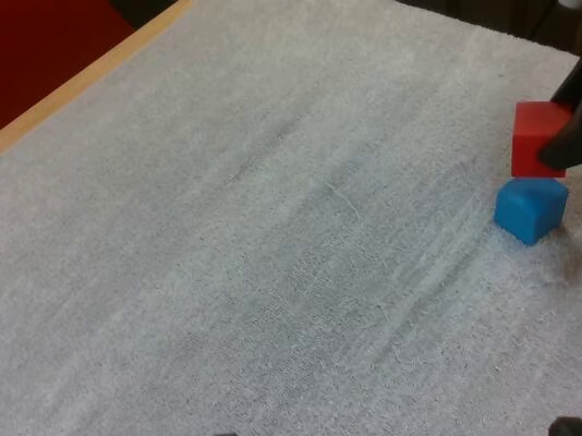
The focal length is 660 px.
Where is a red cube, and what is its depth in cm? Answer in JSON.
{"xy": [540, 137], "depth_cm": 45.3}
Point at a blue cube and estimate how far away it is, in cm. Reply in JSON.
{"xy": [531, 208], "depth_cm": 50.6}
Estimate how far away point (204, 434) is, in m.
0.461
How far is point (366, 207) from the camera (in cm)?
57.6
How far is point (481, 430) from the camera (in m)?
0.448
